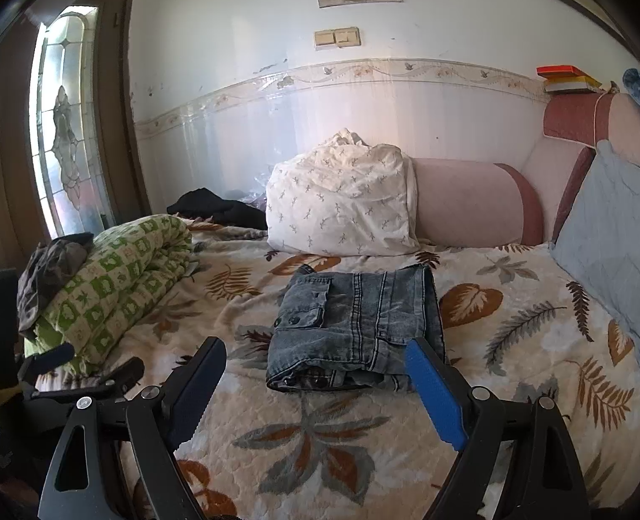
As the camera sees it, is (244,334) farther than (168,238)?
No

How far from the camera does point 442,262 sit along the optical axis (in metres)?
0.54

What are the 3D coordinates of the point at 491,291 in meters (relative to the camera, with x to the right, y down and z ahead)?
(0.336, 0.058, 0.423)

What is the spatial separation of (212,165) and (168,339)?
2.962ft

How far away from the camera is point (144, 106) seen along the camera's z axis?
0.94m

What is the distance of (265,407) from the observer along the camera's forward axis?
26.4 centimetres

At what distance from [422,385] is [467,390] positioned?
0.99 inches

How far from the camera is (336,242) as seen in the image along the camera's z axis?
60.6cm

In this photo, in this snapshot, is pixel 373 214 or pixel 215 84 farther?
pixel 215 84

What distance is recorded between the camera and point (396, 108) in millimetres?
782

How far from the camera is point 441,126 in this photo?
769 mm

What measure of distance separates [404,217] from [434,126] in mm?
468

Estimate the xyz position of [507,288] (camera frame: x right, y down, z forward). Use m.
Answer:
(0.378, 0.054, 0.419)

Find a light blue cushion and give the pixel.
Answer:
[605,237]

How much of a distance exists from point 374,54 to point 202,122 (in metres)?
0.77

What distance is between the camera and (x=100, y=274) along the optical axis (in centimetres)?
32.4

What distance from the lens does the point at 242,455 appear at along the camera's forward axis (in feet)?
0.67

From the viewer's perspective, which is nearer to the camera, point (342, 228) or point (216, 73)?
point (342, 228)
